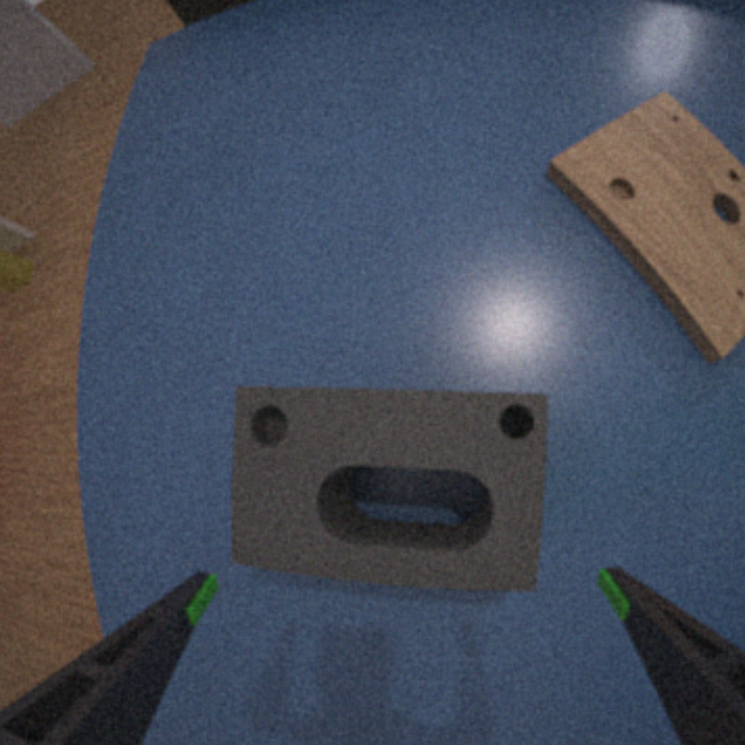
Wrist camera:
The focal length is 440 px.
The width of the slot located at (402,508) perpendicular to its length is 4.1 cm.
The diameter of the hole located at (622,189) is 2.0 cm.
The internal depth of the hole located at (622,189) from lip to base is 1.0 cm.
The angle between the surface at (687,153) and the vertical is 90°.
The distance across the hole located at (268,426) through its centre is 2.2 cm.
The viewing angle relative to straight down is 15°.
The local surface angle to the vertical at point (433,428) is 90°.
